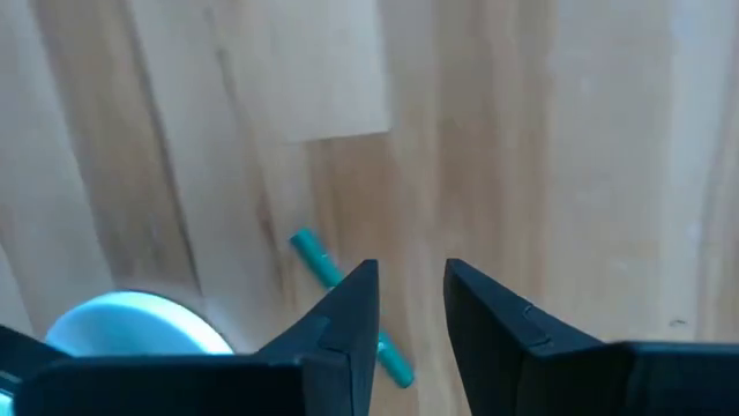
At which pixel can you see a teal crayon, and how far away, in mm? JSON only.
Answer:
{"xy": [318, 259], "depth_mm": 145}

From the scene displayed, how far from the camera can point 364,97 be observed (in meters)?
0.129

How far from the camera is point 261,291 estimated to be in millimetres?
155

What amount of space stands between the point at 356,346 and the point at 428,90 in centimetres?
9.0

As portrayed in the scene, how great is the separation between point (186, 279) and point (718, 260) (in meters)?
0.200

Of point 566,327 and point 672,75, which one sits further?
point 672,75

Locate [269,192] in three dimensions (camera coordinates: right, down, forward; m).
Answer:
(-0.041, -0.007, 0.144)

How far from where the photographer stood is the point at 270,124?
5.38 inches

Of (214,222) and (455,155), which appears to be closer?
(455,155)

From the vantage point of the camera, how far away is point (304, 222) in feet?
0.473

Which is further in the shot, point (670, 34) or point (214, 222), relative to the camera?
point (214, 222)

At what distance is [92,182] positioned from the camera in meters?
0.157

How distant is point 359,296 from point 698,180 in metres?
0.117

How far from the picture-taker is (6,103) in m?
0.155

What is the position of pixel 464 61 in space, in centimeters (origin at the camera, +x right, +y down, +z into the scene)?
(2.9, -4.8, 12.1)

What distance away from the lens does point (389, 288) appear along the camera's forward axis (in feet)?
0.475

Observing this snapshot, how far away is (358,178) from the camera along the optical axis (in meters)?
0.136

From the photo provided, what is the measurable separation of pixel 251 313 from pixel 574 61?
15.2cm
